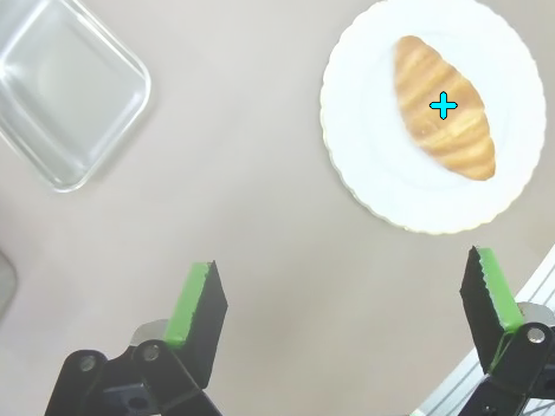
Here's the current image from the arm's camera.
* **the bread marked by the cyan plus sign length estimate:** 12.2 cm
